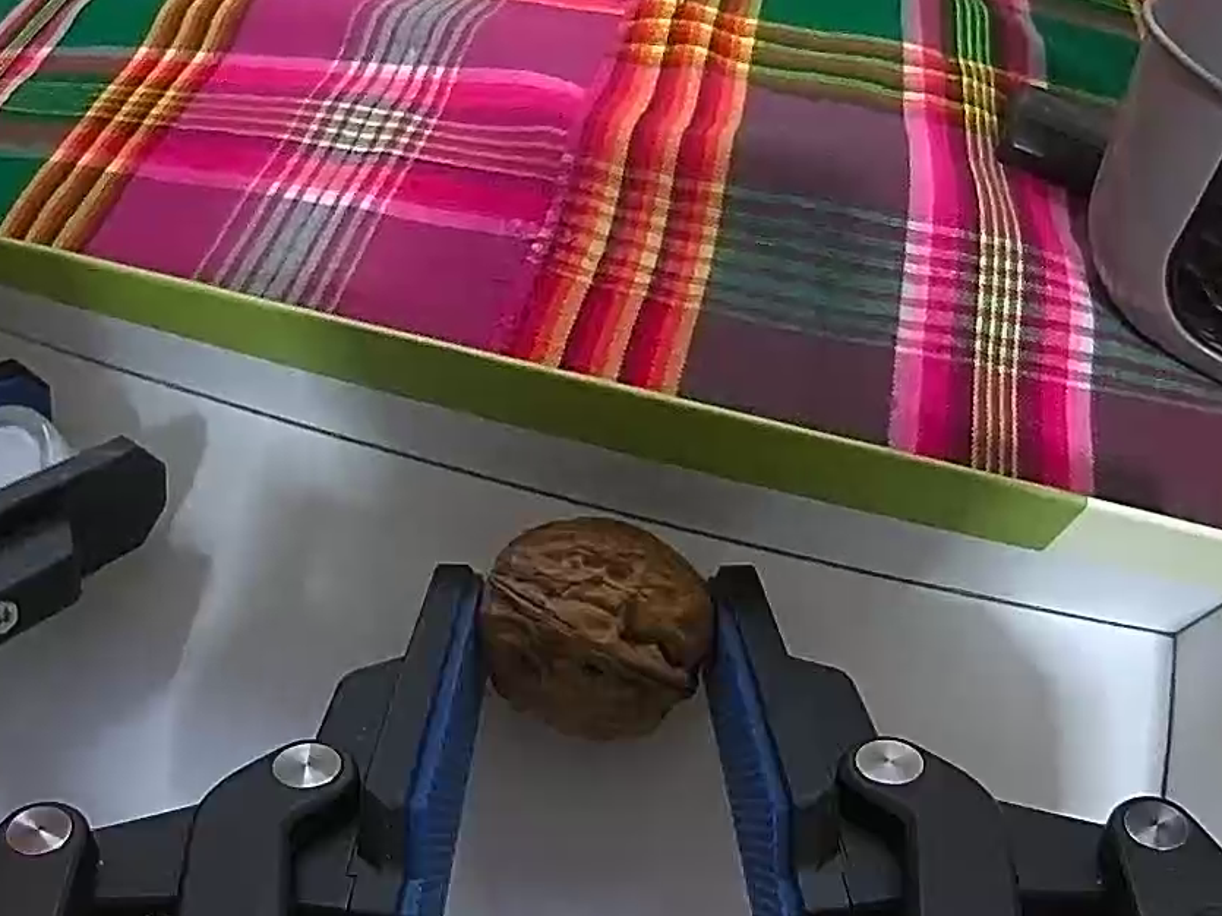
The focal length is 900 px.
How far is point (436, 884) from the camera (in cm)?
7.4
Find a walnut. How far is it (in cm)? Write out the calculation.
Location: (594, 624)
Endpoints: (486, 581), (698, 671)
Span in the image = sqrt((698 - 486)^2 + (671 - 581)^2) = 230 px
Physical span ≈ 2.8 cm
Distance from the camera = focal length * physical span / span in the image = 900 * 2.8 / 230 = 11.0 cm
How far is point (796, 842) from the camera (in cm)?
7.1
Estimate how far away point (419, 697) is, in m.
0.09
